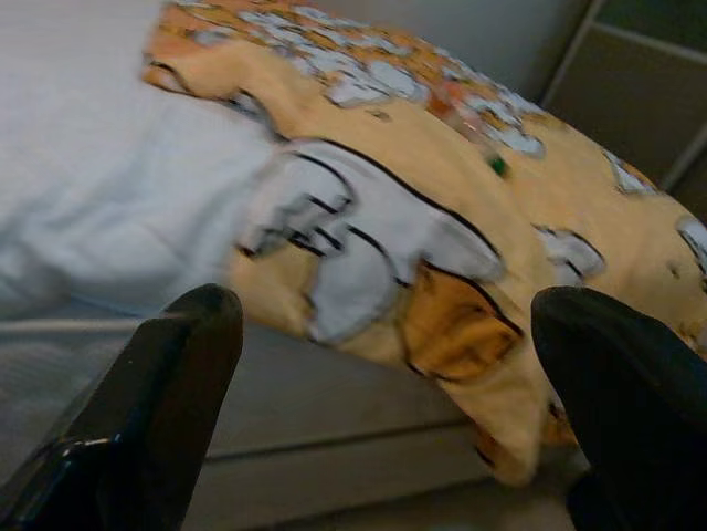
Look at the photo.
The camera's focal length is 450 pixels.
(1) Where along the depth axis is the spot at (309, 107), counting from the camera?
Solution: around 512 mm
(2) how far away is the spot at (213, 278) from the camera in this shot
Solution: around 372 mm
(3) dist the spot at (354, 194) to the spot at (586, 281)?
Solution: around 327 mm
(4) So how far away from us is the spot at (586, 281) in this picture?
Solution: around 560 mm
